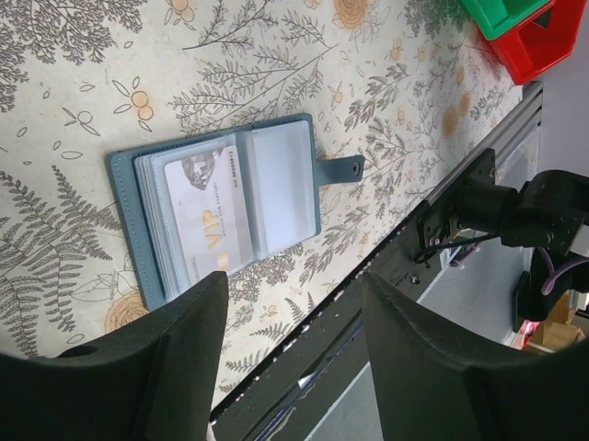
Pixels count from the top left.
### Distance of the spot at column 421, row 24 from the lens? Reply in plain English.
0.39 m from the camera.

### Okay, the spot at column 278, row 321 versus the spot at column 153, row 72: which one's closer to the camera? Reply in plain English.
Closer: the spot at column 153, row 72

### How long would a straight line from the spot at column 138, row 27 to the spot at column 421, row 24 be? Reply in plain English.
Straight line: 0.29 m.

### From the spot at column 106, row 189, how far is the spot at column 296, row 126? Reply in plain English.
0.14 m or so.

### Estimate how far the spot at column 153, row 72 lies from the spot at column 17, row 169 in the physical scene. Reply in plain English.
~0.09 m

### What's the z-distance of the spot at column 17, row 169 from the camera? Reply in plain English.
Close to 0.19 m.

